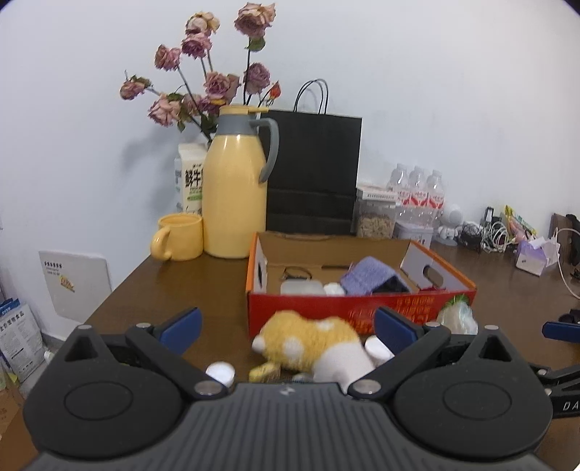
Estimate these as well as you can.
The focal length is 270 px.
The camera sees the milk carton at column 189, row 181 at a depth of 58 centimetres.
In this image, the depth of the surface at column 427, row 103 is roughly 68 centimetres.
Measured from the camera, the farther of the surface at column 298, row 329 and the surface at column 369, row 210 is the surface at column 369, row 210.
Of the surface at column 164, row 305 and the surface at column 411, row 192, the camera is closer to the surface at column 164, row 305.
